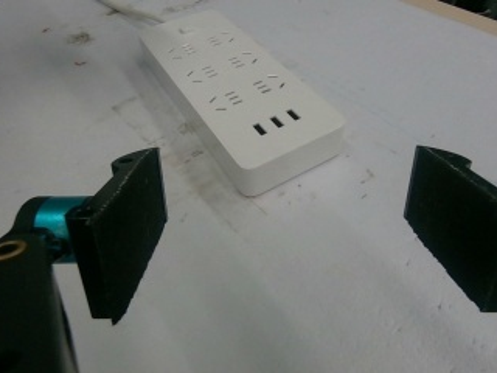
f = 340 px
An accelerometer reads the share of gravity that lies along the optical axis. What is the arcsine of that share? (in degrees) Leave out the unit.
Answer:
51
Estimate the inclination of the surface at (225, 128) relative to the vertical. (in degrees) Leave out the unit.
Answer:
89
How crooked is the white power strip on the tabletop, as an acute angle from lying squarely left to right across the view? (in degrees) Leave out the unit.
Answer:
60
